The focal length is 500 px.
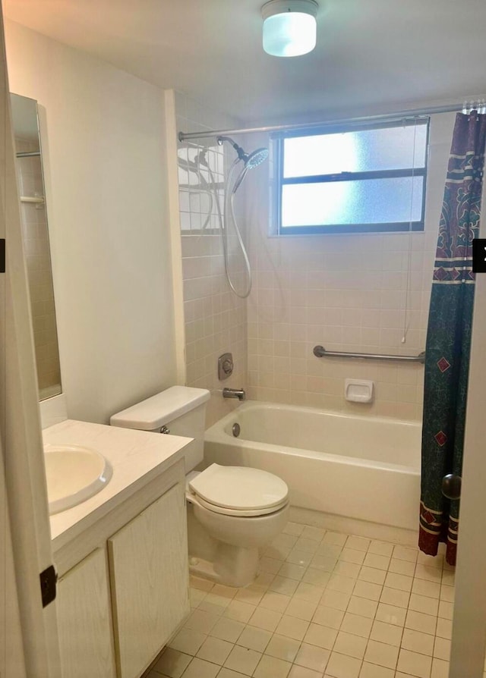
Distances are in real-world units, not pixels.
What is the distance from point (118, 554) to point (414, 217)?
2390mm

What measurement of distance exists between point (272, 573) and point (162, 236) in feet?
5.51

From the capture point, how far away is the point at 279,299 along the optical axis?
3268 mm

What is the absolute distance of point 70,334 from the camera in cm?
192

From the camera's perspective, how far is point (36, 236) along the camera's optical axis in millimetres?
1750

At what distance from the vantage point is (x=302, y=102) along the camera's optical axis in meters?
2.65

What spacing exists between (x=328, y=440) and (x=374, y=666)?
4.93 ft

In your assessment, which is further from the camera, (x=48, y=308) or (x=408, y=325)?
(x=408, y=325)

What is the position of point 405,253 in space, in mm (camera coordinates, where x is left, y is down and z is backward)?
(-944, -495, -2900)

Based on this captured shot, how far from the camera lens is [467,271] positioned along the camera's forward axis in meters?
2.12

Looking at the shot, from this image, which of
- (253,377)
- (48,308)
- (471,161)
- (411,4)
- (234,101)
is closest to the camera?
(411,4)

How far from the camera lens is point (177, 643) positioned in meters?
1.89

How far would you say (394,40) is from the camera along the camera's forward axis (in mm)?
1809

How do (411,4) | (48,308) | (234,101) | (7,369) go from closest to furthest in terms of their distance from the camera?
(7,369) → (411,4) → (48,308) → (234,101)

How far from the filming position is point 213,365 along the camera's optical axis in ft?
9.63

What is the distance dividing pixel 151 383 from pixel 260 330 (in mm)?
1114

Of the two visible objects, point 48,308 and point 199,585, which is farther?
point 199,585

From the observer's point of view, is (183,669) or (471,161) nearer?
(183,669)

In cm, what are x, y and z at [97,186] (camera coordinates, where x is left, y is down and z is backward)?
(58, -61, -200)

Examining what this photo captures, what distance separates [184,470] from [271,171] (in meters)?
2.13

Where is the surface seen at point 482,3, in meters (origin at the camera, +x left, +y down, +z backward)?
(-0.73, -1.03, -1.53)

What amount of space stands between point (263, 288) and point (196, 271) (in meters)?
0.70

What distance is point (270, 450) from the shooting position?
2.68 m
